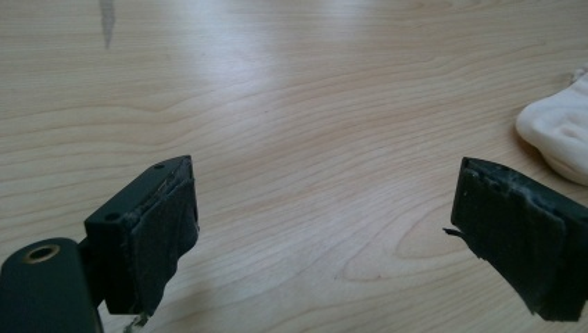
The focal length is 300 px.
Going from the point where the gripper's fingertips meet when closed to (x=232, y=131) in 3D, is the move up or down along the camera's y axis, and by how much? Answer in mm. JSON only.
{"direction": "up", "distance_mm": 27}

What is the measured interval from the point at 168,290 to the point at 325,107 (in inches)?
5.18

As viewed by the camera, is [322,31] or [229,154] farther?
[322,31]

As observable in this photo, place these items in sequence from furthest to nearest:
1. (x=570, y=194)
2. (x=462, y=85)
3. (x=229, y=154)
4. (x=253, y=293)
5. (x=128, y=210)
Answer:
(x=462, y=85) → (x=570, y=194) → (x=229, y=154) → (x=253, y=293) → (x=128, y=210)

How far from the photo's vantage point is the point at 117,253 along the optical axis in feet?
0.201

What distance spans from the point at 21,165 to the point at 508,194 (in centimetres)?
18.2

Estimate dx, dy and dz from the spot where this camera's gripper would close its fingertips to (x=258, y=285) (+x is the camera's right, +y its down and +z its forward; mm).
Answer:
(-23, 38, 3)

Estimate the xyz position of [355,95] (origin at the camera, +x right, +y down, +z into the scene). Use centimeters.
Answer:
(4.1, -4.8, 20.2)

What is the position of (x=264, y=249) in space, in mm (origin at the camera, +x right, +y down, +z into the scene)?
(-13, 34, 126)

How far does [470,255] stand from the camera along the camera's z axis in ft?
0.454

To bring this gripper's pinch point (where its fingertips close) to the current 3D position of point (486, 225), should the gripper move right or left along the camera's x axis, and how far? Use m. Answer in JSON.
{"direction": "right", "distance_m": 0.042}

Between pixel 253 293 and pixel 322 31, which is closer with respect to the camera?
pixel 253 293

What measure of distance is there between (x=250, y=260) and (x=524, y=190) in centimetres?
9.4

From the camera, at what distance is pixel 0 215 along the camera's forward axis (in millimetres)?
117

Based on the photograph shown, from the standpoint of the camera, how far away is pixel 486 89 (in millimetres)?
233

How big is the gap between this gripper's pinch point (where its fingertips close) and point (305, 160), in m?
0.047

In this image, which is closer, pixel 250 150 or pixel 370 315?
pixel 370 315

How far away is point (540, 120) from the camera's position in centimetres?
19.1

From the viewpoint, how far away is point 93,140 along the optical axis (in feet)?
0.478

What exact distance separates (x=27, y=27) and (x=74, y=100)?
0.083 meters

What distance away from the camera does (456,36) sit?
285 mm

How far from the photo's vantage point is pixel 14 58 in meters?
0.172

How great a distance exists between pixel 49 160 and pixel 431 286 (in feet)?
0.583

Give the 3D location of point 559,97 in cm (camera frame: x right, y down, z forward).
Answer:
(20.1, -5.2, 22.6)

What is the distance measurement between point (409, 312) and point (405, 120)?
0.119 meters

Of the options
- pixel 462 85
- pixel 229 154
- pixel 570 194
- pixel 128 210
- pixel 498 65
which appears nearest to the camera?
pixel 128 210

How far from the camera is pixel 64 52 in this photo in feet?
0.600
